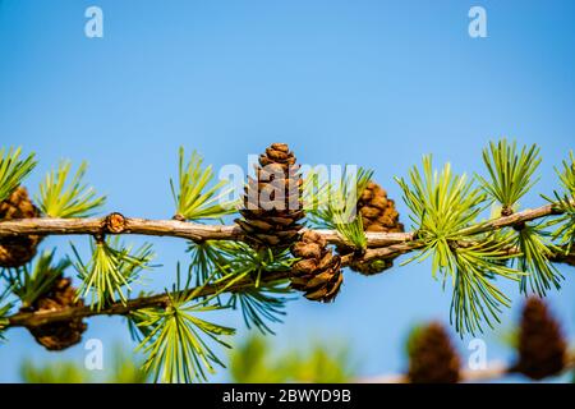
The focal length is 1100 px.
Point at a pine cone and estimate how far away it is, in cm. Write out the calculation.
Location: (274, 201)
Opposite edges: (267, 246), (281, 143)
Span in the image = √((281 − 267)² + (246 − 143)²) = 104 px
True span ≈ 3.4 cm
Distance from the camera = focal length × true span ÷ span in the image = 1100 × 3.4 ÷ 104 = 36.0 cm
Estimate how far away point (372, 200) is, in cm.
40.2
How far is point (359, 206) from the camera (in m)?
0.401
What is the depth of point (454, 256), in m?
0.376
